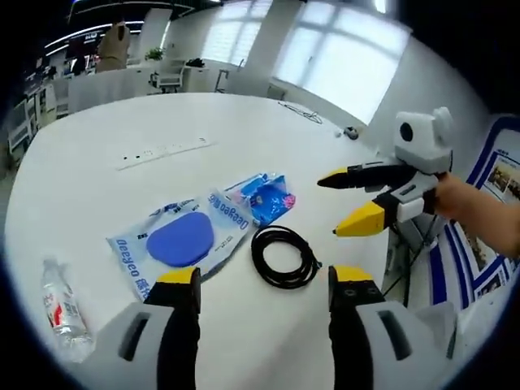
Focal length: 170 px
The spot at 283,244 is 0 cm above the work surface.
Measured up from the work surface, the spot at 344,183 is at 15 cm.
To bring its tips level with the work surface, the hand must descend 12 cm.
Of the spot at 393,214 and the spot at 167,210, the spot at 167,210 is lower.
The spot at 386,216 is 18 cm above the work surface.
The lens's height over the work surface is 24 cm.
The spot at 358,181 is 16 cm above the work surface.
